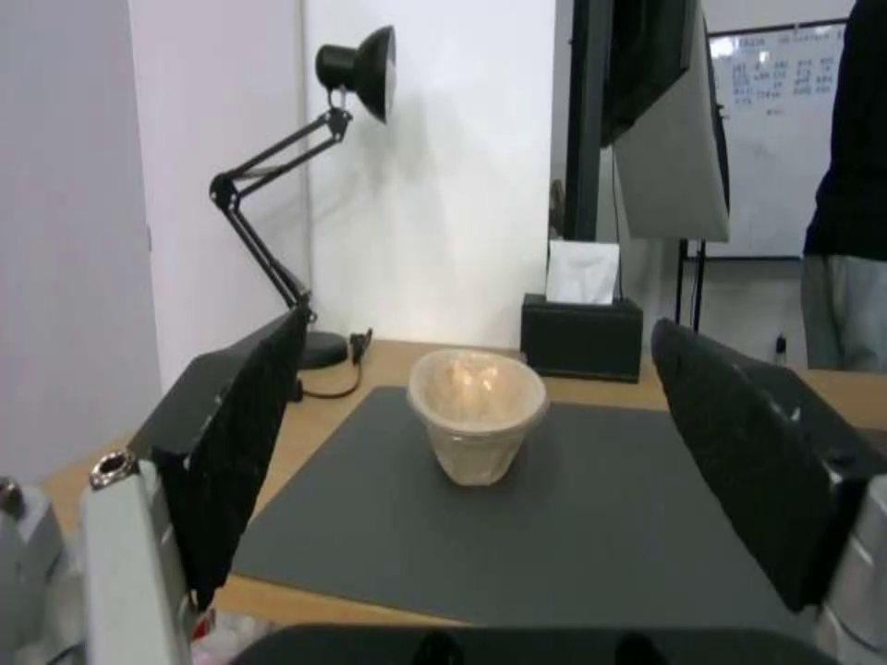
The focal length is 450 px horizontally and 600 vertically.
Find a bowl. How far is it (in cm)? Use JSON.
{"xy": [479, 403], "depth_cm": 56.4}
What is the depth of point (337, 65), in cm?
79.0
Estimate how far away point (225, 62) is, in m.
0.976
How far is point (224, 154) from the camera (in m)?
1.004
